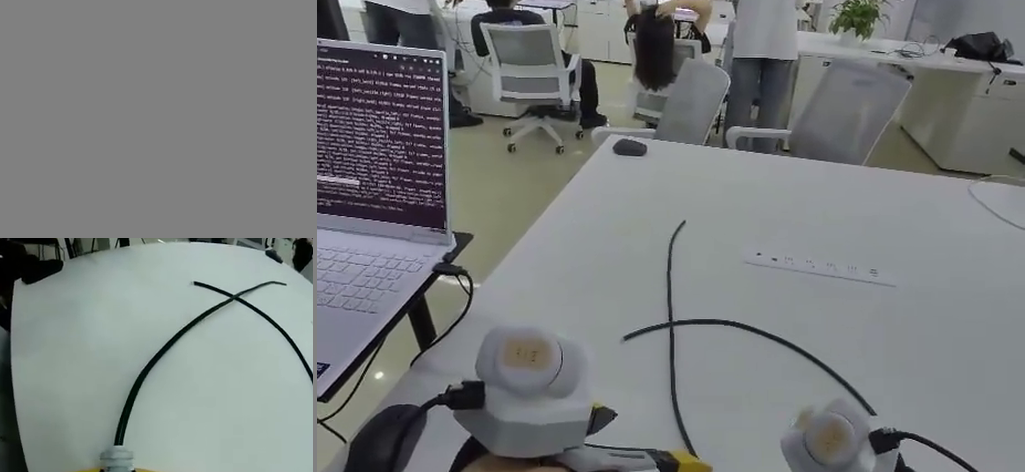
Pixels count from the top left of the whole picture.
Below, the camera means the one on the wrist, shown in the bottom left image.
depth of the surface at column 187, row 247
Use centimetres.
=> roughly 50.4cm
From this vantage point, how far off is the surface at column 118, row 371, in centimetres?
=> roughly 18.0cm
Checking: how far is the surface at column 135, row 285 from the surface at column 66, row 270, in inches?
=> roughly 7.1in
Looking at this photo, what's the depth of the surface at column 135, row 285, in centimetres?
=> roughly 29.9cm
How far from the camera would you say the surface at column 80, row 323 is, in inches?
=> roughly 8.8in
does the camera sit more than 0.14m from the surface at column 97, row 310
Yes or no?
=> yes
